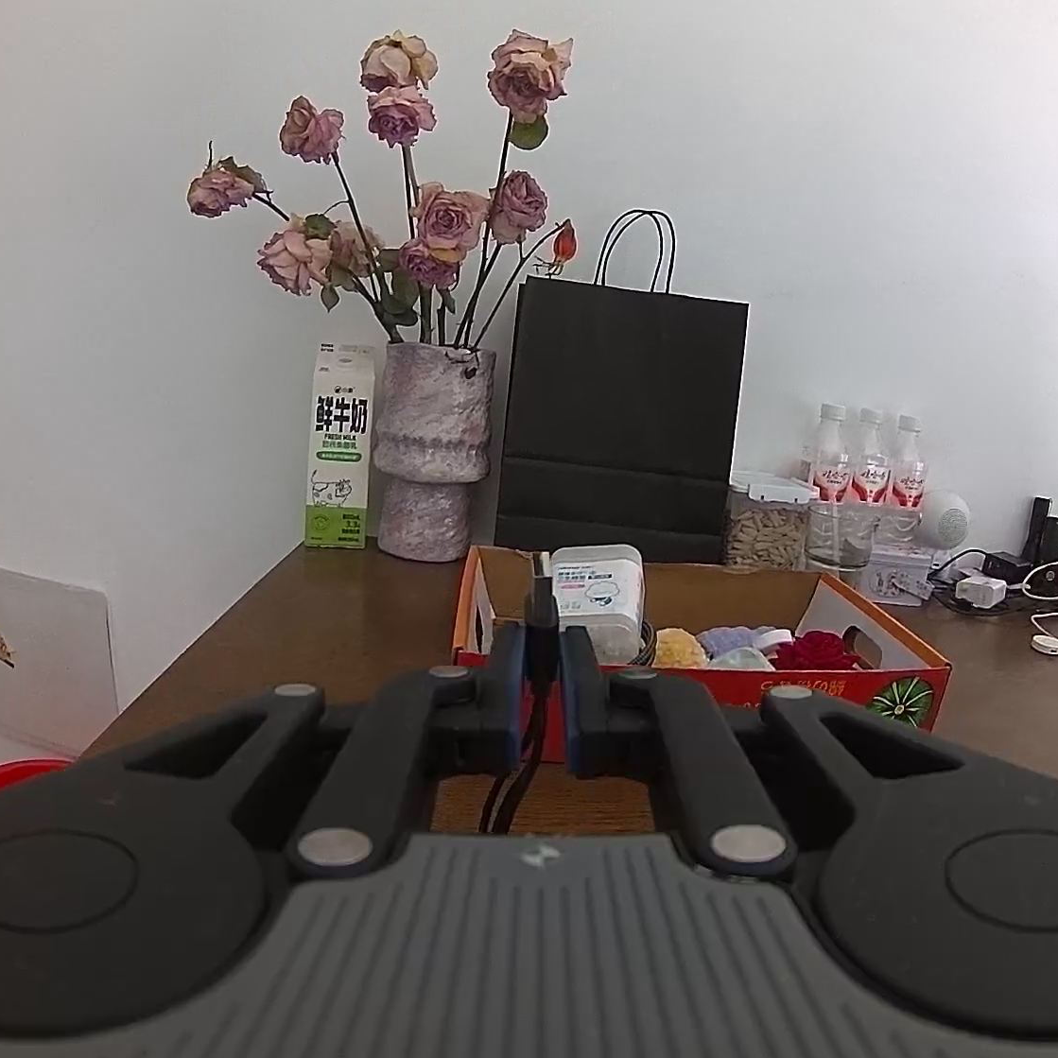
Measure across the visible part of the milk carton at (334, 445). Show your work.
Real size ≈ 6.8 cm
Endpoints: (310, 444), (370, 447)
Size in pixels = sqrt((370 - 310)^2 + (447 - 444)^2) = 60 px
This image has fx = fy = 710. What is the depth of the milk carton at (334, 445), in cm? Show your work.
Depth = focal length * real size / size in pixels = 710 * 6.8 / 60 = 80.5 cm
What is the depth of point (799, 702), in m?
0.090
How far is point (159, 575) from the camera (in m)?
0.880
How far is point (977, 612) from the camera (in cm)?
73.7
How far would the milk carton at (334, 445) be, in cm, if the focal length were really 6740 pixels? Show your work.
Depth = focal length * real size / size in pixels = 6740 * 6.8 / 60 = 763.9 cm
